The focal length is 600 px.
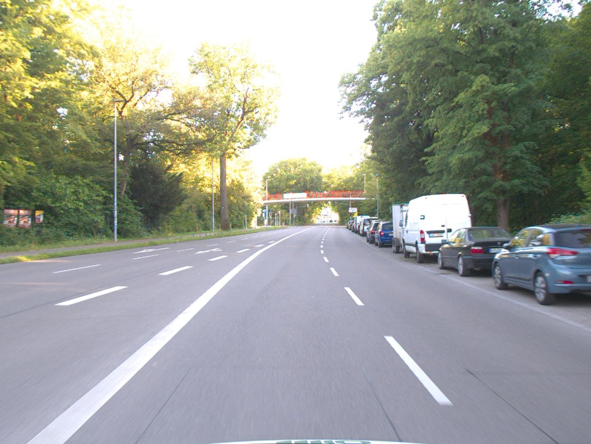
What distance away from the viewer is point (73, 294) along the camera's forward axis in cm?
1180

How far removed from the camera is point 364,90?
40.6 metres

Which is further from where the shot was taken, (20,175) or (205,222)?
(205,222)

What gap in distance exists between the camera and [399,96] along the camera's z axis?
41027 mm

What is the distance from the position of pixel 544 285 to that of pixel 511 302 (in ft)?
2.29

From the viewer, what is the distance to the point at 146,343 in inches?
292

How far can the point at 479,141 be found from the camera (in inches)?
1063

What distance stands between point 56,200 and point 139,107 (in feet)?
46.0

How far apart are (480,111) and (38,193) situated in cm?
2256

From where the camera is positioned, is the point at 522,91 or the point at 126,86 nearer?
the point at 522,91

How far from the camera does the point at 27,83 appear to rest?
25.9 metres

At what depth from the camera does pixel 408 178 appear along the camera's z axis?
3974 centimetres

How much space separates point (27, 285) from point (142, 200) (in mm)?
36070

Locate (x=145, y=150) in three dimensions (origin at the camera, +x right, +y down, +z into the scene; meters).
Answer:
(-11.34, -5.13, 45.02)

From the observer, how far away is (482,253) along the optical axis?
54.1 feet

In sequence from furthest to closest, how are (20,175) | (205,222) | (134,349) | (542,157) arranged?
(205,222) → (542,157) → (20,175) → (134,349)

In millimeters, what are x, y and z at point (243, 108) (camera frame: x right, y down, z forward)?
(-5357, -11009, 60953)

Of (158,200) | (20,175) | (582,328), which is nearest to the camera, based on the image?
(582,328)

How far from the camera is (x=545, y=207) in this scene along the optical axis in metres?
37.4

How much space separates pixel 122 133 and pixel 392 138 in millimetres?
18814

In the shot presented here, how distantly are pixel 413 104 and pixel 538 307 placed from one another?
26.1 meters

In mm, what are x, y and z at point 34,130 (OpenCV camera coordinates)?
(-14304, -4757, 32642)

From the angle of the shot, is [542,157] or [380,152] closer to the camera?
[542,157]
